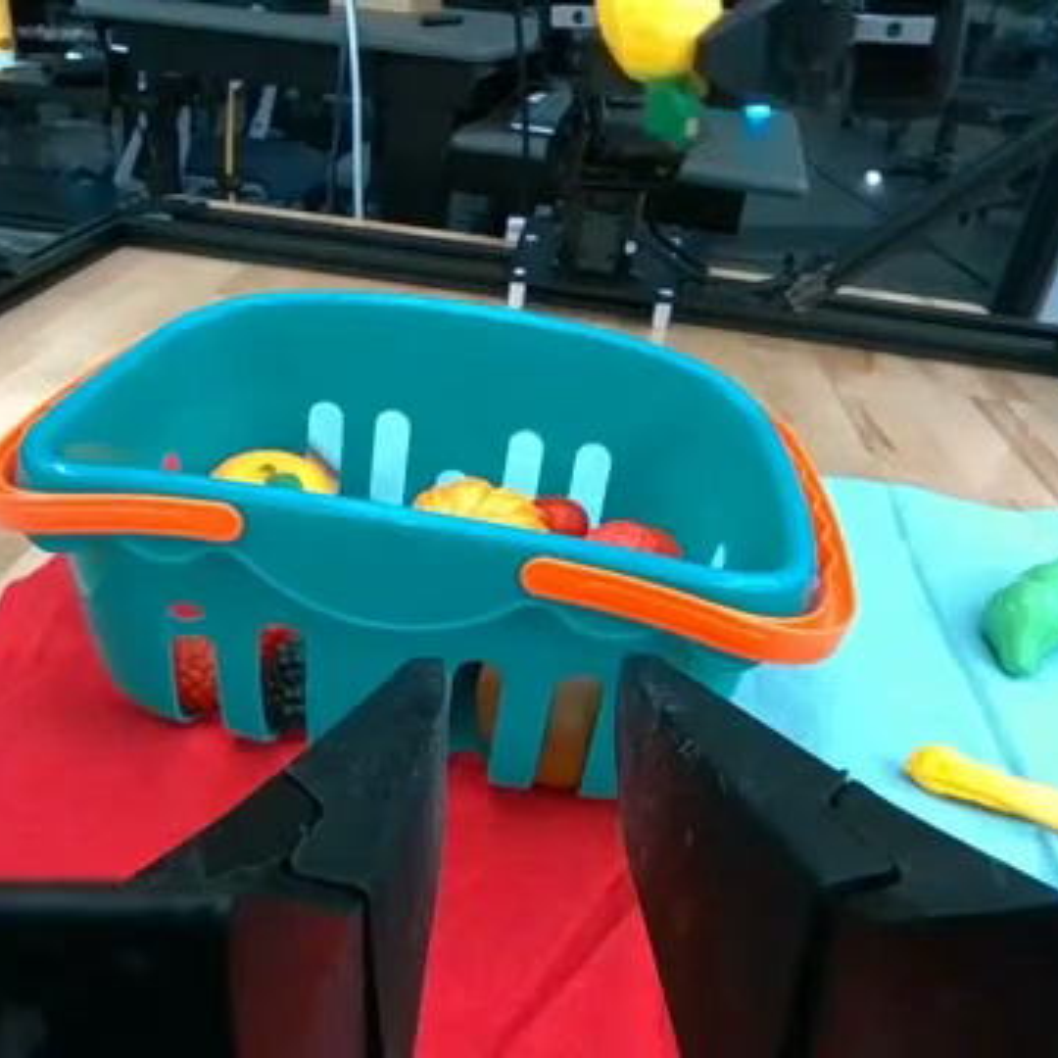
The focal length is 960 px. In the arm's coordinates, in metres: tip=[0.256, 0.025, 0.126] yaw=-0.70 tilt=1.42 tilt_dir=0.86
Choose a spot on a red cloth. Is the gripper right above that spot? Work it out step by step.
Red cloth: pixel (7, 780)
Going straight down, the gripper lands: below the image
Error right in the image ≈ -0.125 m
Error up in the image ≈ 0.118 m
Image right, in the arm's axes = (cos(yaw), sin(yaw)) = (cos(-0.70), sin(-0.70)) = (0.765, -0.644)
Image up, in the arm's axes = (-sin(yaw), cos(yaw)) = (0.644, 0.765)
Move = error right * image right + error up * image up = -0.125 * (0.765, -0.644) + 0.118 * (0.644, 0.765) = (-0.020, 0.171) m
Target = tip + move = (0.256, 0.025) + (-0.020, 0.171) = (0.236, 0.196) m
Length of the move = sqrt((-0.020)^2 + 0.171^2) = 0.172 m
Lined up (within 0.02 m)? 0.172 >= 0.02, so no
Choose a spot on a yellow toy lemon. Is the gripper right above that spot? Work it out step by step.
Yellow toy lemon: pixel (653, 60)
Going straight down, the gripper lands: below the image
Error right in the image ≈ 0.060 m
Error up in the image ≈ 0.324 m
Image right, in the arm's axes = (cos(yaw), sin(yaw)) = (cos(-0.70), sin(-0.70)) = (0.765, -0.644)
Image up, in the arm's axes = (-sin(yaw), cos(yaw)) = (0.644, 0.765)
Move = error right * image right + error up * image up = 0.060 * (0.765, -0.644) + 0.324 * (0.644, 0.765) = (0.255, 0.209) m
Target = tip + move = (0.256, 0.025) + (0.255, 0.209) = (0.511, 0.234) m
Length of the move = sqrt(0.255^2 + 0.209^2) = 0.330 m
Lined up (within 0.02 m)? 0.330 >= 0.02, so no
